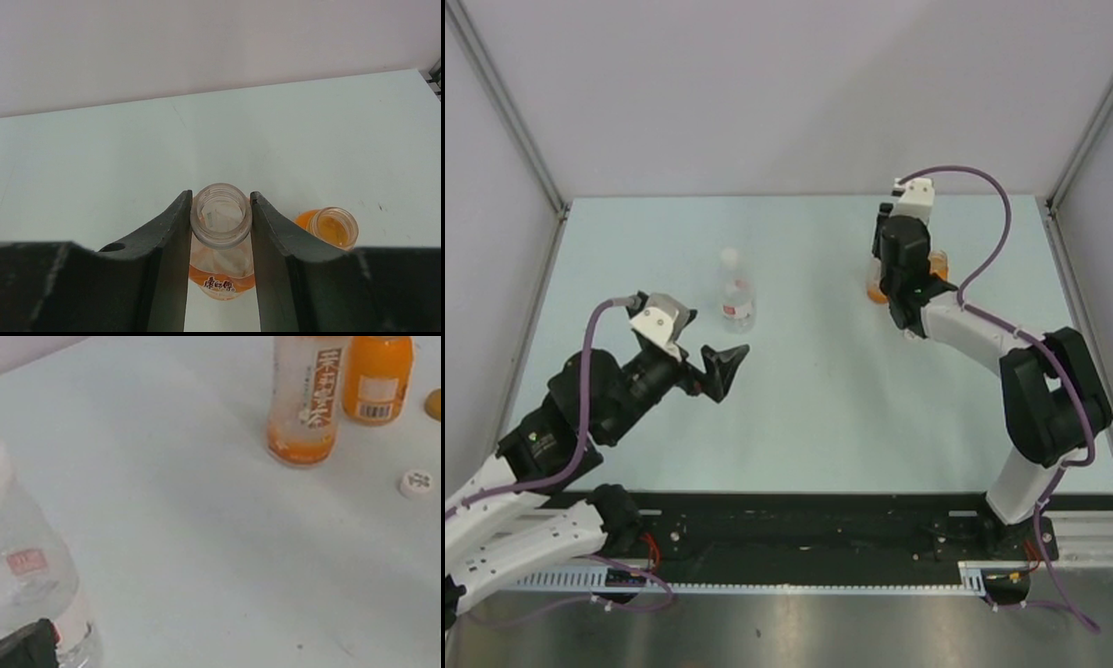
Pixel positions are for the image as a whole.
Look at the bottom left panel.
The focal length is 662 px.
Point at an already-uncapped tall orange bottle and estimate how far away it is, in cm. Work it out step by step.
Position in the image: (304, 391)
Endpoints: (274, 365), (343, 369)
Size in the image = √((343 - 274)² + (369 - 365)²) = 69 px
True size ≈ 5.7 cm
Depth = focal length · true size / size in the image = 662 · 5.7 / 69 = 54.7 cm
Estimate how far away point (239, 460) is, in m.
0.631
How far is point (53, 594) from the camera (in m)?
0.396
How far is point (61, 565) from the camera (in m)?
0.399
